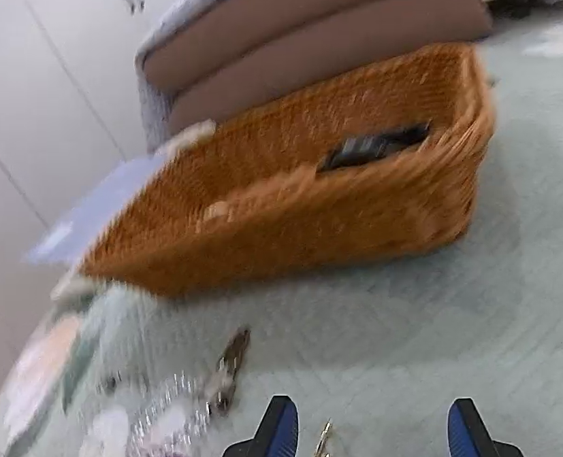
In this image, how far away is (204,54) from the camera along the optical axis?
699 millimetres

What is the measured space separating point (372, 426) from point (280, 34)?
648mm

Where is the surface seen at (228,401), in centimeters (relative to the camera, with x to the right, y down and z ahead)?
(-2.9, 8.3, 19.1)

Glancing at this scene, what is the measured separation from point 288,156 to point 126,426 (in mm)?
248

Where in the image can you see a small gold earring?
[323,454]

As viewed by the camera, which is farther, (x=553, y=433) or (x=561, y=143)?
(x=561, y=143)

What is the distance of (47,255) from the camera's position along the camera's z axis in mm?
479

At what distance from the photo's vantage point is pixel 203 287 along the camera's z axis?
28.0 centimetres

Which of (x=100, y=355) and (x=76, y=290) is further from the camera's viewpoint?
(x=76, y=290)

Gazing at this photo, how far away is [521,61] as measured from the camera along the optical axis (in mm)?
372

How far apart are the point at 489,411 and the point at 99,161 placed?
149.7cm

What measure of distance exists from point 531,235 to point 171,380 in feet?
0.70

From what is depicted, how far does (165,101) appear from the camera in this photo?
813mm

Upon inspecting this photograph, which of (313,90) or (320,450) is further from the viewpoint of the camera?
(313,90)

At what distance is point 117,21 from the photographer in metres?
1.51

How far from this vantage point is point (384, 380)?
15.4 cm

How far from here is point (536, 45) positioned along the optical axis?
39.9 cm

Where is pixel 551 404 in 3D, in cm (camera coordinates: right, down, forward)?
(8.7, 5.6, 10.6)
